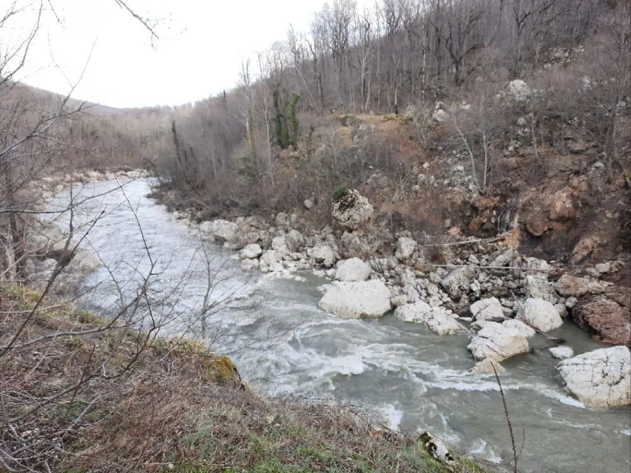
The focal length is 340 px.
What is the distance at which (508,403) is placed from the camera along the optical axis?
665 centimetres

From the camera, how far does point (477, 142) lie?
17.6 m

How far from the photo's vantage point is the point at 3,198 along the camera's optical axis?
291 cm

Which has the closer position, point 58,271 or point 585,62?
point 58,271

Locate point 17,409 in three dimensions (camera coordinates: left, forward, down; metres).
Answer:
(2.13, 2.47, 1.24)

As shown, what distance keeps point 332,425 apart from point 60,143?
151 inches

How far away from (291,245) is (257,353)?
8.36m

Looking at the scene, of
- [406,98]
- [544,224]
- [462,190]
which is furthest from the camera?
[406,98]

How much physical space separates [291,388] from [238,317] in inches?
138

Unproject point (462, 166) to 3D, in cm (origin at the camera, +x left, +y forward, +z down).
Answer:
(-725, 1703, -348)

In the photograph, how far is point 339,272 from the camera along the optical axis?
521 inches

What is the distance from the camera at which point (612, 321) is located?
859 cm

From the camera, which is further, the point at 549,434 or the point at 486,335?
the point at 486,335

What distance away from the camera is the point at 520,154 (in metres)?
15.5

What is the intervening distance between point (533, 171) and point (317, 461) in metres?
15.4

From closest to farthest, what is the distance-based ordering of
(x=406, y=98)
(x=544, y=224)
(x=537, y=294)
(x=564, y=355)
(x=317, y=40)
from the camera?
(x=564, y=355), (x=537, y=294), (x=544, y=224), (x=406, y=98), (x=317, y=40)

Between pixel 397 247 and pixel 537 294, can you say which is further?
pixel 397 247

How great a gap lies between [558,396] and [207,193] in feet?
71.4

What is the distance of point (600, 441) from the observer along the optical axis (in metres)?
5.77

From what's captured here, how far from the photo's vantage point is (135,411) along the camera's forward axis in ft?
9.16

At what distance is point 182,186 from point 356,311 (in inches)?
827

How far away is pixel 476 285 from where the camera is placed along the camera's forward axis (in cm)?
1134

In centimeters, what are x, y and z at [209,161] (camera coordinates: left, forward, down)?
(799, 2591, -567)
